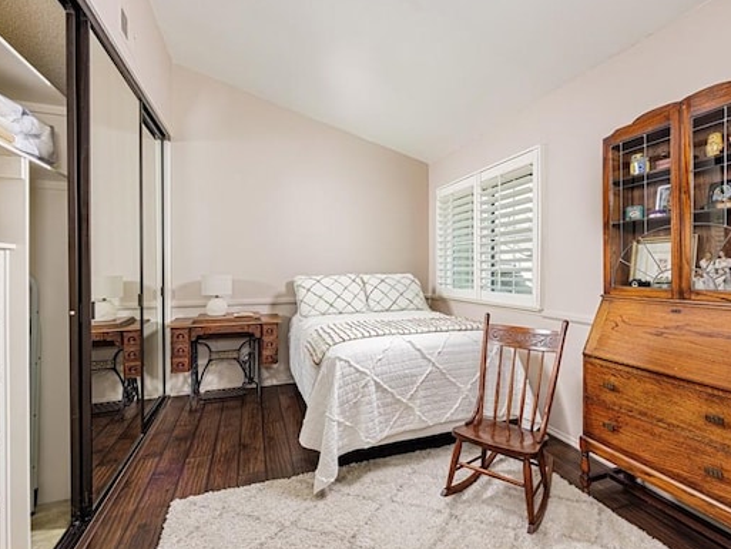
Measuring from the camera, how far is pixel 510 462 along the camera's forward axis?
2.38m

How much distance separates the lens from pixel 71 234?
5.92ft

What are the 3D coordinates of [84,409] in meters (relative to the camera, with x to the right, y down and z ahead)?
(-1.25, 0.61, 1.85)

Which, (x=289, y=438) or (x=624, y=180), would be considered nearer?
(x=624, y=180)

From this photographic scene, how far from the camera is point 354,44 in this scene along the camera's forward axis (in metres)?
2.83

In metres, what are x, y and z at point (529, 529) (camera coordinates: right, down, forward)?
(0.72, 1.12, 1.73)

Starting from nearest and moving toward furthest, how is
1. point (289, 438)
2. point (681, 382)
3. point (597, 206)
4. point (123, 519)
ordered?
1. point (681, 382)
2. point (123, 519)
3. point (597, 206)
4. point (289, 438)

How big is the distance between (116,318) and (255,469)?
1171mm

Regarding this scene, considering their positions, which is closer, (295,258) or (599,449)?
(599,449)

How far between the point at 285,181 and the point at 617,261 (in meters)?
3.13

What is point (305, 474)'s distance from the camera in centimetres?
231

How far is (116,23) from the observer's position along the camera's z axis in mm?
2193

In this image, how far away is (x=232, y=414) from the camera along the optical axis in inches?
131

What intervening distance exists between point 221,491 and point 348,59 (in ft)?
9.68

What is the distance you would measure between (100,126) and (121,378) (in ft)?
4.49

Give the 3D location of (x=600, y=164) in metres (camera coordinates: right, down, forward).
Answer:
(1.41, -0.66, 2.36)

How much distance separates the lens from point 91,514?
1.91 m

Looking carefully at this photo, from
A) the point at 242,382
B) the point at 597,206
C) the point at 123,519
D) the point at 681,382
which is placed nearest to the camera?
the point at 681,382

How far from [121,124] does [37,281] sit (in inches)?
45.9

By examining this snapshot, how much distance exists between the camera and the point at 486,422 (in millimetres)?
2173

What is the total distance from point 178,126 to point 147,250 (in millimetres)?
1427

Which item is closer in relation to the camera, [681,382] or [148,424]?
[681,382]

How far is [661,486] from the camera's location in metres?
1.64
